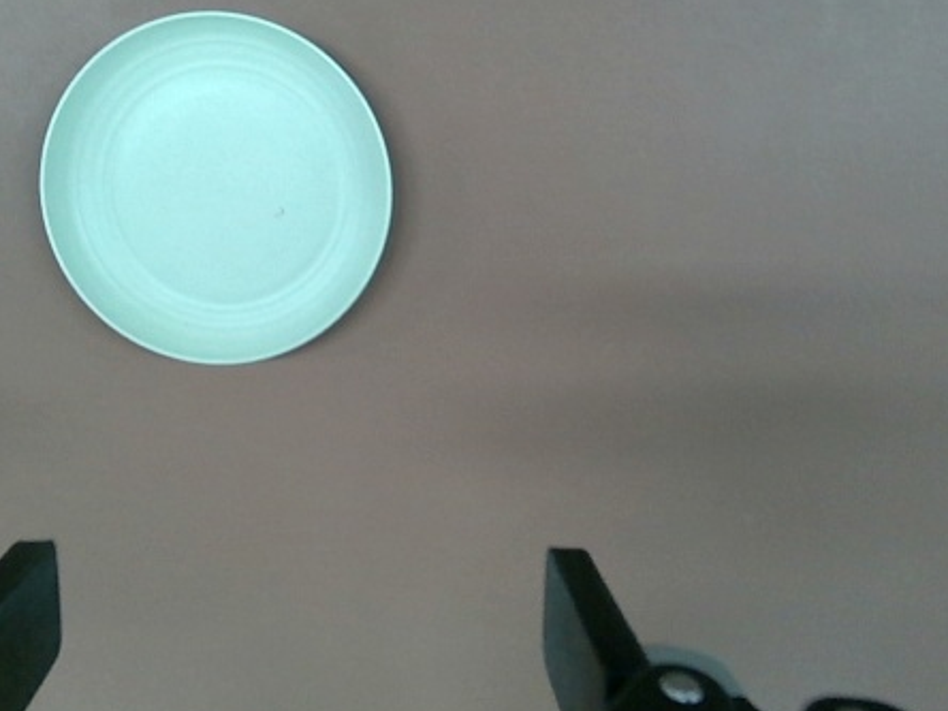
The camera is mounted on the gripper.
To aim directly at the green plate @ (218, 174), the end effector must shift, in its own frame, up.
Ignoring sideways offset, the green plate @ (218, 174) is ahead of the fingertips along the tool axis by 15.5 inches.
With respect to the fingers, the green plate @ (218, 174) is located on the left.
